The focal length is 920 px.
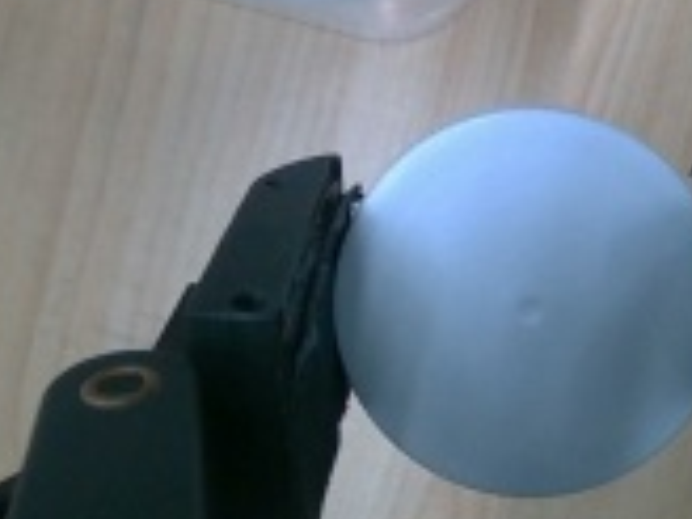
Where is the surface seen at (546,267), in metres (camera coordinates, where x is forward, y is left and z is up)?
(0.084, -0.019, -0.001)

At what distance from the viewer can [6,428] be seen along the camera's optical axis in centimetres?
29.0

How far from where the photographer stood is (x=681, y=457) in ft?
0.817

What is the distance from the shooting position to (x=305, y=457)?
0.264 ft

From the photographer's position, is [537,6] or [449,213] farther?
[537,6]

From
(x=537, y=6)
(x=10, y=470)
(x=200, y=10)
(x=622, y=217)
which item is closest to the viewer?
(x=622, y=217)

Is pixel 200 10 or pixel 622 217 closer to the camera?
pixel 622 217

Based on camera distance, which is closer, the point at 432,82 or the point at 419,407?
the point at 419,407

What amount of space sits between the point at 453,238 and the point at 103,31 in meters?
0.215

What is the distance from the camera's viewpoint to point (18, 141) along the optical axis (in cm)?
28.1

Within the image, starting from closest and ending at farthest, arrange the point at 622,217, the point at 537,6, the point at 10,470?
the point at 622,217 < the point at 537,6 < the point at 10,470

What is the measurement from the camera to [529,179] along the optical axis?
0.084 metres

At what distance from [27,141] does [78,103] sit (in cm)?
2.0

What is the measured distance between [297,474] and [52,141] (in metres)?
0.224

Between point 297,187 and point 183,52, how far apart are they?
185 mm

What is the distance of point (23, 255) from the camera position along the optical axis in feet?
0.933

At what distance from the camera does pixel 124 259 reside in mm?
278

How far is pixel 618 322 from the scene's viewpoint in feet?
0.273

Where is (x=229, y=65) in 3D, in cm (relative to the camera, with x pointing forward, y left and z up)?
(26.6, 3.3, 5.7)

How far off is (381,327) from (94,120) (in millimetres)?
209

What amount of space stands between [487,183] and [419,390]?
0.020m

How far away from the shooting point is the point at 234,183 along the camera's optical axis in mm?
269

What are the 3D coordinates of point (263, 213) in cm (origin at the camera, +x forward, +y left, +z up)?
(9.2, 0.8, 0.5)
